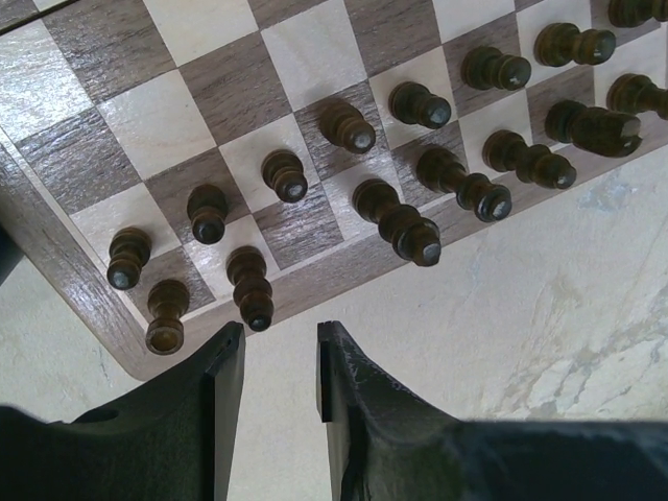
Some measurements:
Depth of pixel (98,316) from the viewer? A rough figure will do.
7 inches
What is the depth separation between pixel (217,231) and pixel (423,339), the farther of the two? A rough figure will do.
5 inches
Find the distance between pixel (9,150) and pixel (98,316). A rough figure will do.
3 inches
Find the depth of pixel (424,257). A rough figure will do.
6 inches
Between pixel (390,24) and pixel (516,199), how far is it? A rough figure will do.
4 inches
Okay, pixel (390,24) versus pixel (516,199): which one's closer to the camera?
pixel (390,24)
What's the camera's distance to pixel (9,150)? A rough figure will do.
6 inches
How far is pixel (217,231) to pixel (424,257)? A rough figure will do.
3 inches
